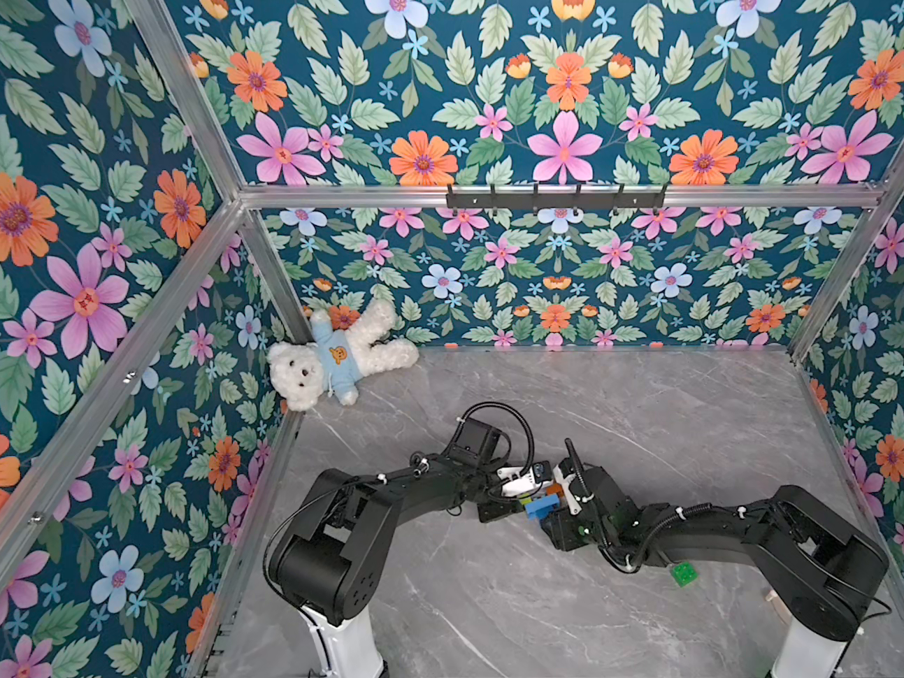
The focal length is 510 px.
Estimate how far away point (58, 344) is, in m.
0.619
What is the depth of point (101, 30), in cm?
67.4
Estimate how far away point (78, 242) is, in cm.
64.7
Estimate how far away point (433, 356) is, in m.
1.219
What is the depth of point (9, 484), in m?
0.558
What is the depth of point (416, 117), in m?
0.850
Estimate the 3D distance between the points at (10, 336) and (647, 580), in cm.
92.0
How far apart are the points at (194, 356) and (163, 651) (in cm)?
46.9
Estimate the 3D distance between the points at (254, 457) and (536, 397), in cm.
60.0
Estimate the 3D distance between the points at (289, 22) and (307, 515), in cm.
71.9
